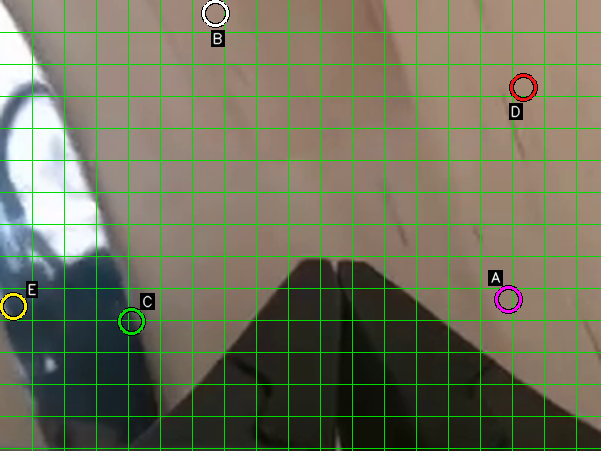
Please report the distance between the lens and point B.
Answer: 12.6 centimetres
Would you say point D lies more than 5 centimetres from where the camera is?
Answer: Yes
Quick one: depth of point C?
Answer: 12.0 centimetres
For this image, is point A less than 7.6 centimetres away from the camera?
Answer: No
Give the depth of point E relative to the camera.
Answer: 11.9 centimetres
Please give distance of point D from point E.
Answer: 8.7 centimetres
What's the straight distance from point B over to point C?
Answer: 5.0 centimetres
